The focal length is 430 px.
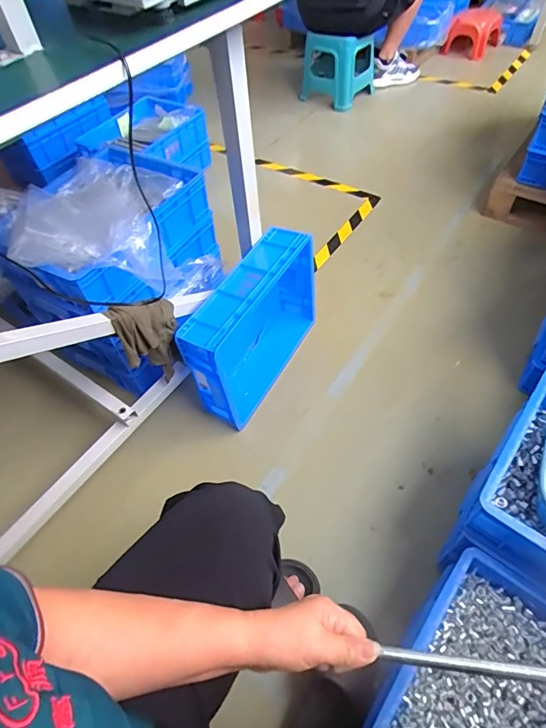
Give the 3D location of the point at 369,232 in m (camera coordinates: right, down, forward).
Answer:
(0.331, -0.453, 1.478)

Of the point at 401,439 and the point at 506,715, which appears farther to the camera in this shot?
the point at 401,439

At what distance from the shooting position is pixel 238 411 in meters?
1.05

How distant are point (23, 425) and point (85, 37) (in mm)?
818

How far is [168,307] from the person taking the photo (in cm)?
83.6

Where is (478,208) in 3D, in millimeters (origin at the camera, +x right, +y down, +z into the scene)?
(741, -563, 1552)

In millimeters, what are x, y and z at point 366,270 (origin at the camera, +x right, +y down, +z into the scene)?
(300, -300, 1373)

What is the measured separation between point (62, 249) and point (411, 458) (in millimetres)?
856

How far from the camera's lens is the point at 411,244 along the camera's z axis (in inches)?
57.04

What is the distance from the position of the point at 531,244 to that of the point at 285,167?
0.96 m

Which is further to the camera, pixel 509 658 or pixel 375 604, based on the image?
pixel 375 604

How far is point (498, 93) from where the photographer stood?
2010mm

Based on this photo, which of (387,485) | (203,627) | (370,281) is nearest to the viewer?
(203,627)

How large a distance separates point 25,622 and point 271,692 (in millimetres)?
600

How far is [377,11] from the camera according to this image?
165.4 centimetres

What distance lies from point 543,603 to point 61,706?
0.68 metres

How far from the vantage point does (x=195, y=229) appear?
102.1cm

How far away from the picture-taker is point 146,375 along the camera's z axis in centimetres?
105.4

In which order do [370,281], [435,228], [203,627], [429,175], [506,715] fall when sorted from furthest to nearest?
1. [429,175]
2. [435,228]
3. [370,281]
4. [506,715]
5. [203,627]

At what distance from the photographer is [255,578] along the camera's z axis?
1.558 ft

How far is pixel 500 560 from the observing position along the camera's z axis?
64.7cm

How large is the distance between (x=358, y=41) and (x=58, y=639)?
7.137ft

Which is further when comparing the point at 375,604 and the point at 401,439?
the point at 401,439
